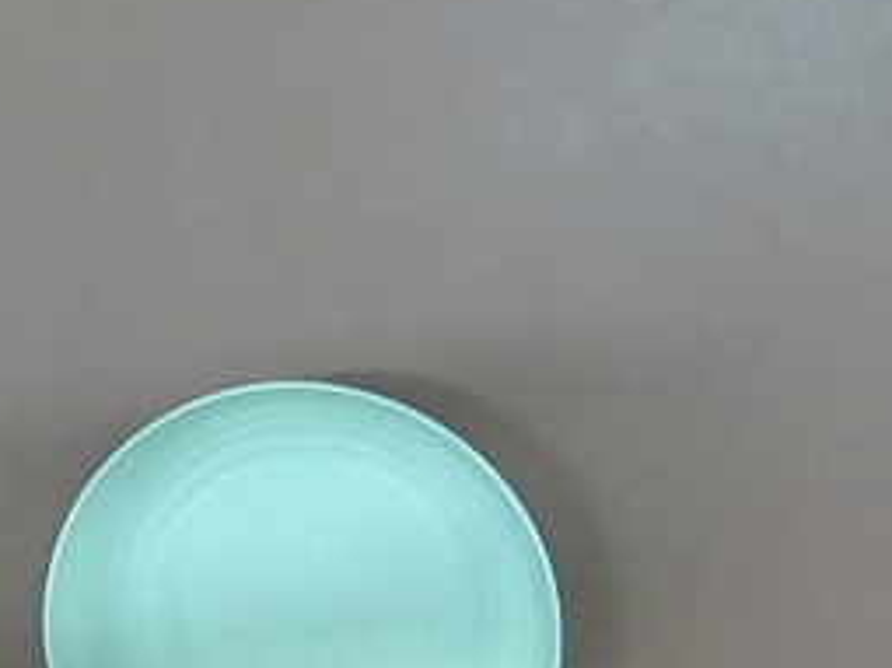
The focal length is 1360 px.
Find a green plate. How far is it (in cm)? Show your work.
Location: (302, 631)
Opposite edges: (43, 629), (557, 629)
Span in pixels = 557 - 43 = 514 px
Physical span ~ 22.2 cm
Depth = focal length * physical span / span in pixels = 1360 * 22.2 / 514 = 58.7 cm
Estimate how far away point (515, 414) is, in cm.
59.4
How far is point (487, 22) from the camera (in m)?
0.565
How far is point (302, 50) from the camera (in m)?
0.568
